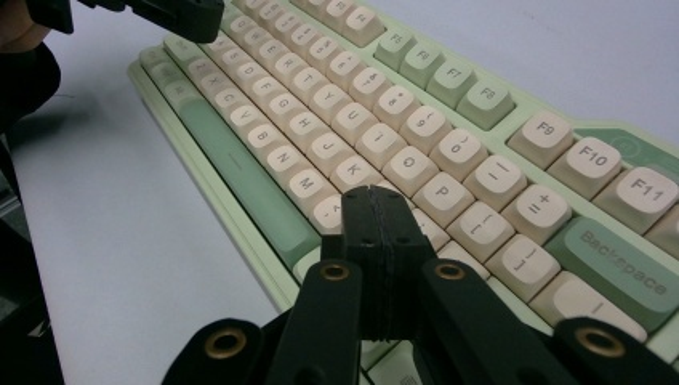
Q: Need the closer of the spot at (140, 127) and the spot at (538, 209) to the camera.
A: the spot at (538, 209)
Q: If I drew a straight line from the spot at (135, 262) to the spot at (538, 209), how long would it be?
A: roughly 0.188 m
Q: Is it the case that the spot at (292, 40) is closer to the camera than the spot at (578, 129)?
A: no
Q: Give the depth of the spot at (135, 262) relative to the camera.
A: roughly 0.180 m
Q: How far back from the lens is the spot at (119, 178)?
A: roughly 0.213 m
